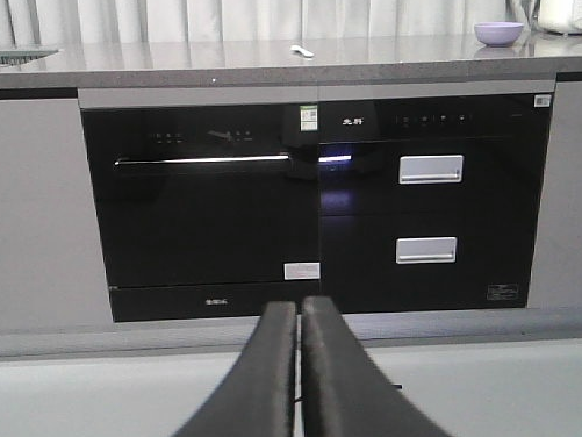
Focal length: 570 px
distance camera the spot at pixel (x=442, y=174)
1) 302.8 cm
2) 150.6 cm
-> 2) 150.6 cm
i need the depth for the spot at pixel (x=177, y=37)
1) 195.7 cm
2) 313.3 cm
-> 1) 195.7 cm
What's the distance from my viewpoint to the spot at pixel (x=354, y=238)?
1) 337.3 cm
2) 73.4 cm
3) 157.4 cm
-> 3) 157.4 cm
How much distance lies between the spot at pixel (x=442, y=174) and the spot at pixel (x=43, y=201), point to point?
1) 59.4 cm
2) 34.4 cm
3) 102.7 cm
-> 3) 102.7 cm
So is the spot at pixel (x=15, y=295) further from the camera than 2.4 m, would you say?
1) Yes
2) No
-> 2) No
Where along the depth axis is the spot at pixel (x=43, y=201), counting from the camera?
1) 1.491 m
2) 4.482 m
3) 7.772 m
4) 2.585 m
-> 1) 1.491 m
